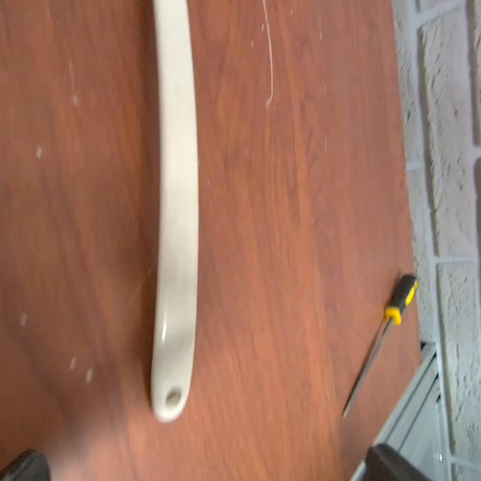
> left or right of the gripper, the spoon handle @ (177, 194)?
Left
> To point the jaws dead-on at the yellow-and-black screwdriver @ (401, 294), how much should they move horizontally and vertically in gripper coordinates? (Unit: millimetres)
Right by 195 millimetres, down by 88 millimetres
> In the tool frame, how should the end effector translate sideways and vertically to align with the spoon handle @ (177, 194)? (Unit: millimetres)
Left by 12 millimetres, up by 54 millimetres
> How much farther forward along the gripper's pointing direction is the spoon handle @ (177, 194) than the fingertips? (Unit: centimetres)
6.0 centimetres
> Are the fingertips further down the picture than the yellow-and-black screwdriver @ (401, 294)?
Yes
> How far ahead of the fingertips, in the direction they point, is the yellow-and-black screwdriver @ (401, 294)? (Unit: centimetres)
22.6 centimetres
